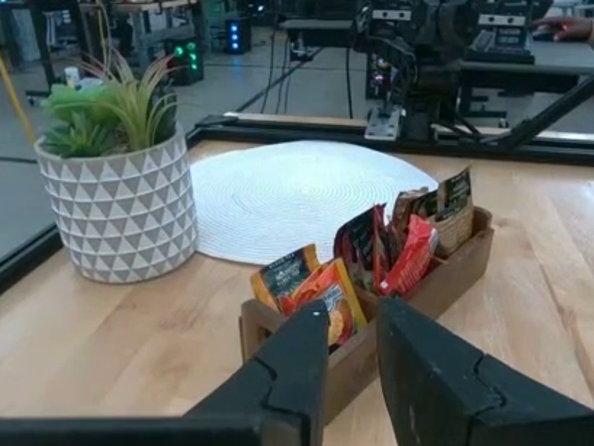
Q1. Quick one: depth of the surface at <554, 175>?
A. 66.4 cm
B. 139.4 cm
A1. A. 66.4 cm

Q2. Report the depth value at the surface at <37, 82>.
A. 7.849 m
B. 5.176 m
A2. B. 5.176 m

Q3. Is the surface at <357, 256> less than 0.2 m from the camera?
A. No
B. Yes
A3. A. No

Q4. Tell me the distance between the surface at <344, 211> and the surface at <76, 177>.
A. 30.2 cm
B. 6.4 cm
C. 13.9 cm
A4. A. 30.2 cm

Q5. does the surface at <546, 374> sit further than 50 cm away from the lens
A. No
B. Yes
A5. A. No

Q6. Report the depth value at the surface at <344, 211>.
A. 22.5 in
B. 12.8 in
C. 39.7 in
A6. A. 22.5 in

